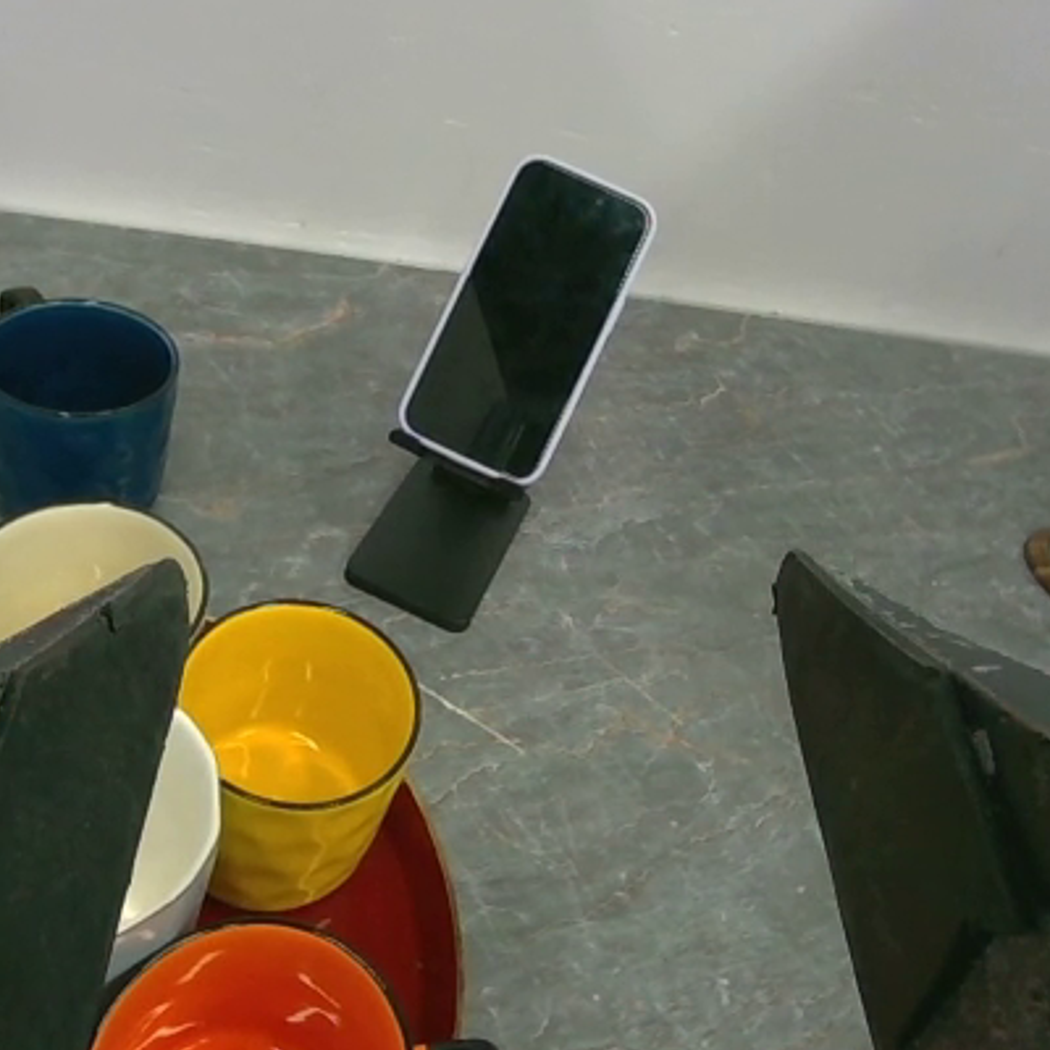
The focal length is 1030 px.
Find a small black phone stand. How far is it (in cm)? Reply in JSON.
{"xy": [434, 547], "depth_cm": 55.0}
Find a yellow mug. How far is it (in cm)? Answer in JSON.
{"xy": [300, 696], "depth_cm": 42.1}
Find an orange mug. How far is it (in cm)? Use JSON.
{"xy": [253, 998], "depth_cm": 31.1}
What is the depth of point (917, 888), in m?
0.100
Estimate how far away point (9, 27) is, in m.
0.640
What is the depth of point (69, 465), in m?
0.461
